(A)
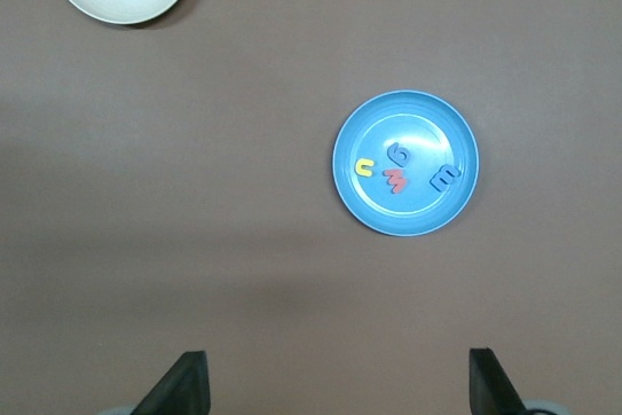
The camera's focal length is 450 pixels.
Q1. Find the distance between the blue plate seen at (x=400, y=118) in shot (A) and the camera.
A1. Depth: 61.6 cm.

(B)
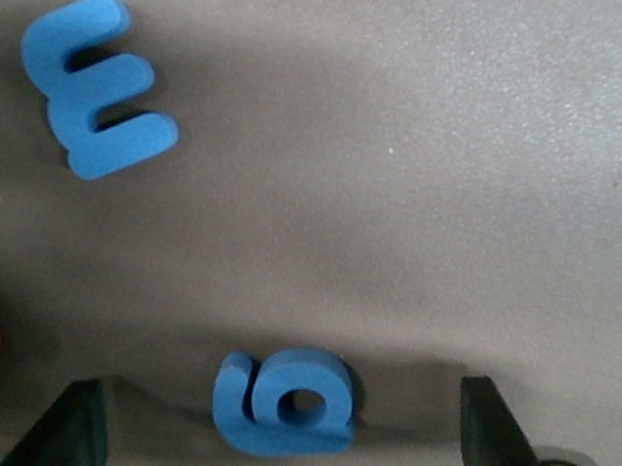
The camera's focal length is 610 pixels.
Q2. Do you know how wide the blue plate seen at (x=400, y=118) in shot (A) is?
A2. It measures about 19.9 cm.

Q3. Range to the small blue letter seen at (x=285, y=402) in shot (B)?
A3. That's 14.6 cm.

